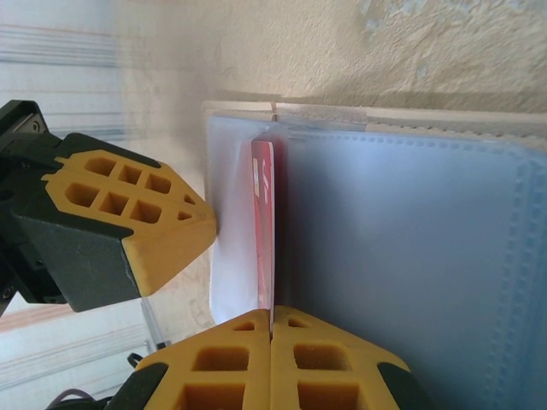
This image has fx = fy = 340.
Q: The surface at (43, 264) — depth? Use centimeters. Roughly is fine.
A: approximately 13 cm
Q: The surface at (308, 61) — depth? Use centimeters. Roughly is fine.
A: approximately 9 cm
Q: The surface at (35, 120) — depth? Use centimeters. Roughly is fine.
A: approximately 16 cm
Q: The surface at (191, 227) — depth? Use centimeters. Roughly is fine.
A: approximately 13 cm
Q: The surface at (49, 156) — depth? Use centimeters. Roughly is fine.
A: approximately 13 cm
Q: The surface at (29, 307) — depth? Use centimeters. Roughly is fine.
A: approximately 56 cm
